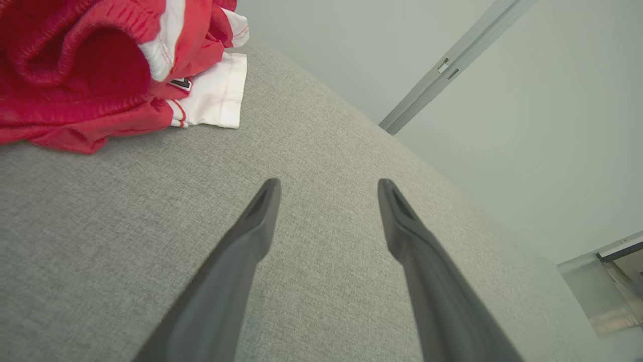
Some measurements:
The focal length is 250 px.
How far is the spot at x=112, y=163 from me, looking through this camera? 15.3 centimetres
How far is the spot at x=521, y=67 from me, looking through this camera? 61.9 centimetres
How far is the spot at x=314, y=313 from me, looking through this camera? 16.8 centimetres
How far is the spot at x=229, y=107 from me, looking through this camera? 22.2 centimetres
